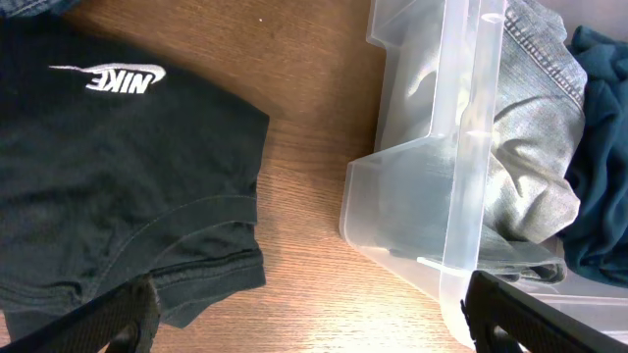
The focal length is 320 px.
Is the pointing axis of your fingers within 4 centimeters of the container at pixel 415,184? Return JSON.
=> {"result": false}
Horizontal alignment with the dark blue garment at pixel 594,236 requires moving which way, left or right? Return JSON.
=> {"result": "right"}
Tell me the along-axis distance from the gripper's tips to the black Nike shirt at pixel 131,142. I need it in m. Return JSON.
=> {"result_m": 0.095}
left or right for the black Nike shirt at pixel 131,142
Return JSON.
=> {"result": "left"}
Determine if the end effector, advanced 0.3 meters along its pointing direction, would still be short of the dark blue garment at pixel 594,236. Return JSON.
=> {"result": false}
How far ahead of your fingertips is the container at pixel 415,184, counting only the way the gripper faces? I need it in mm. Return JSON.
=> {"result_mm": 93}
